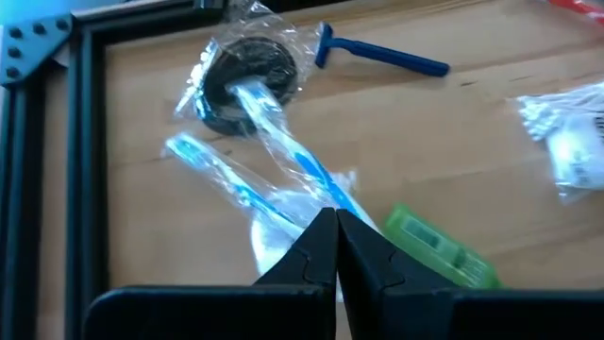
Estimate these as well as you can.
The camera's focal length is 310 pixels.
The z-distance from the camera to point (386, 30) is 276 mm.
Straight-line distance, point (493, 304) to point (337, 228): 54 mm.
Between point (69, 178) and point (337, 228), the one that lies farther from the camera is point (69, 178).
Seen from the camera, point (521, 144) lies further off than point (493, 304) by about 212 mm.
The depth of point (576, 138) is 220 mm.
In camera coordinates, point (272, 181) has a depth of 241 mm.
